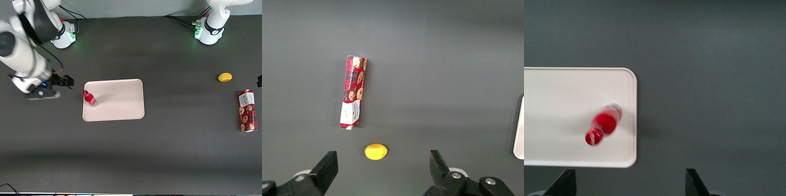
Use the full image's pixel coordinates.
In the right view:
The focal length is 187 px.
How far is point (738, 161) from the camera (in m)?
0.517
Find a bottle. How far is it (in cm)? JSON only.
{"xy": [604, 123], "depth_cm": 35.9}
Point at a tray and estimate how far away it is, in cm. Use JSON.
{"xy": [541, 103], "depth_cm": 49.1}
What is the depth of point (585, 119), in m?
0.497
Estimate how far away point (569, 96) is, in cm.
48.7
